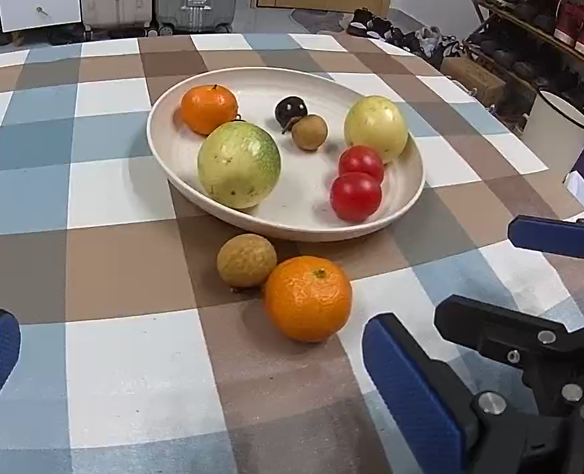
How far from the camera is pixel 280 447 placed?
0.189 meters

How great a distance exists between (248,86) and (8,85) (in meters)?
0.277

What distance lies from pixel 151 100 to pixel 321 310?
0.289 m

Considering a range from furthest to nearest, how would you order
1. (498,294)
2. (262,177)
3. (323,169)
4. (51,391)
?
(323,169)
(498,294)
(262,177)
(51,391)

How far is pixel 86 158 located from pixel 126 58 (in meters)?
0.206

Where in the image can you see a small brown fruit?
[247, 261]

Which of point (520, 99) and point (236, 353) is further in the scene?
point (520, 99)

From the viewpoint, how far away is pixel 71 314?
0.210 meters

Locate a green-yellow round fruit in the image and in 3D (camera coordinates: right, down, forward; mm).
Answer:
[239, 167], at (-32, -43, 253)

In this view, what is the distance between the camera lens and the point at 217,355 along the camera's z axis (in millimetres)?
217

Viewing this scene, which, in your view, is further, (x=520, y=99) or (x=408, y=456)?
(x=520, y=99)

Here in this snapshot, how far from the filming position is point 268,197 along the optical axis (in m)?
0.308

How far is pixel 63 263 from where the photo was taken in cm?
23.2

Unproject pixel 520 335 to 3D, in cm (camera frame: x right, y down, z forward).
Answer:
(7.5, 3.2, 11.5)

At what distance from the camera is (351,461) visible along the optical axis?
0.190 meters

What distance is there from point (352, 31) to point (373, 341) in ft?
8.050

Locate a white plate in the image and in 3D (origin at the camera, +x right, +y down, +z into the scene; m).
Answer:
(303, 233), at (0.007, -0.002, 0.252)

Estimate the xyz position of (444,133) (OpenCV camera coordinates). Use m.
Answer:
(0.182, -0.112, 0.447)

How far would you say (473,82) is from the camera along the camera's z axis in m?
1.606

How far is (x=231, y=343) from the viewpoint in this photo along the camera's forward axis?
22.4 centimetres
